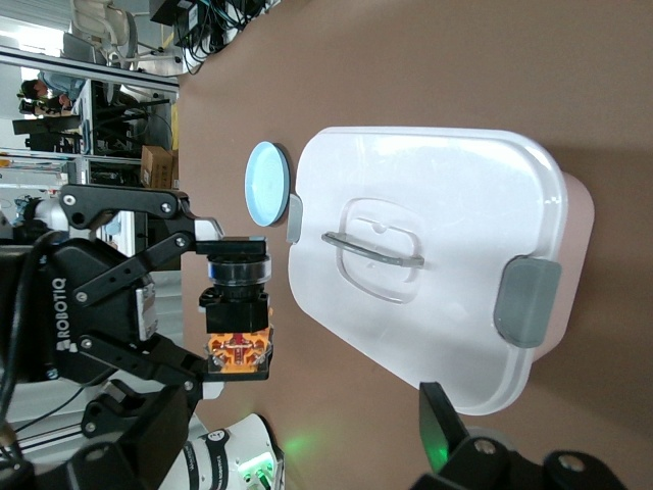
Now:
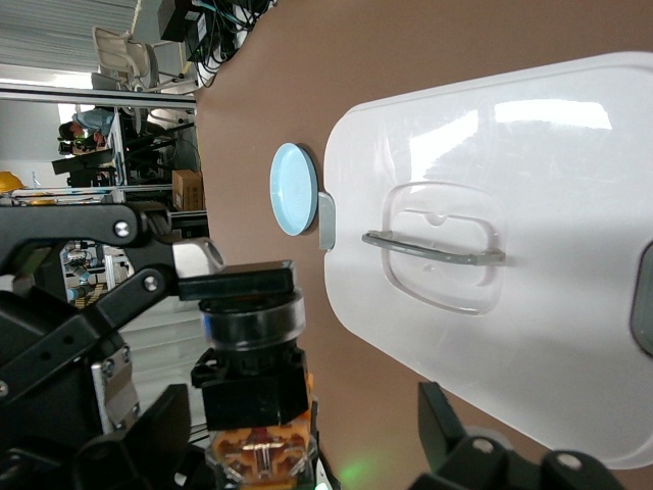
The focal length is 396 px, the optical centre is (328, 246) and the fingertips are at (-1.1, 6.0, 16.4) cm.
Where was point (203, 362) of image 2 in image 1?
[206, 294]
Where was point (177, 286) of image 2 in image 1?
[195, 245]
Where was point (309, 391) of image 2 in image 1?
[269, 318]
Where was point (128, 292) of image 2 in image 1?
[165, 246]
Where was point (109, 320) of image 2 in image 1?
[153, 261]
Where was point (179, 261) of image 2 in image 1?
[197, 230]
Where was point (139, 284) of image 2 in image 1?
[173, 241]
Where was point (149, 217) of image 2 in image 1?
[181, 202]
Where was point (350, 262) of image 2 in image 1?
[310, 255]
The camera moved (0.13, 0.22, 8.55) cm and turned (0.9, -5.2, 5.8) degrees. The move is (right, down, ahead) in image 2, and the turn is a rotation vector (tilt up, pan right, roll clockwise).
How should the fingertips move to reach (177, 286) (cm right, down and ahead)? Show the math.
Match in image 1: (195, 245)
Lens distortion: small
Corrected for the turn = (195, 245) rotated by (-0.9, 5.2, -5.8) degrees = (235, 262)
Shift in x = 235 - 177 = 58 px
Pixels from centre = 235 - 328 = -93 px
Depth = (focal length × move right - pixels from centre × move ahead) / shift = (396 × 0.13 - (-93) × 8.55) / 58 = (51.48 - (-795.15)) / 58 = 846.63 / 58 = 14.6 cm
Right of the camera = (x - centre x) × depth / focal length = (177 - 328) × 14.6 / 396 = -5.6 cm
Down from the camera = (y - centre y) × depth / focal length = (286 - 246) × 14.6 / 396 = 1.5 cm
From the fingertips = (right, down, depth) - fingertips = (-5.6, 1.5, 14.6) - (-1.1, 6.0, 16.4) = (-4.5, -4.5, -1.8) cm
Between the fingers? no
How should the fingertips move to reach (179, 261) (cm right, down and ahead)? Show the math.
Match in image 1: (197, 230)
Lens distortion: small
Corrected for the turn = (197, 230) rotated by (-0.9, 5.2, -5.8) degrees = (235, 248)
Shift in x = 235 - 179 = 56 px
Pixels from centre = 235 - 328 = -93 px
Depth = (focal length × move right - pixels from centre × move ahead) / shift = (396 × 0.13 - (-93) × 8.55) / 56 = (51.48 - (-795.15)) / 56 = 846.63 / 56 = 15.1 cm
Right of the camera = (x - centre x) × depth / focal length = (179 - 328) × 15.1 / 396 = -5.7 cm
Down from the camera = (y - centre y) × depth / focal length = (261 - 246) × 15.1 / 396 = 0.6 cm
From the fingertips = (right, down, depth) - fingertips = (-5.7, 0.6, 15.1) - (-1.1, 6.0, 16.4) = (-4.6, -5.4, -1.3) cm
Between the fingers? no
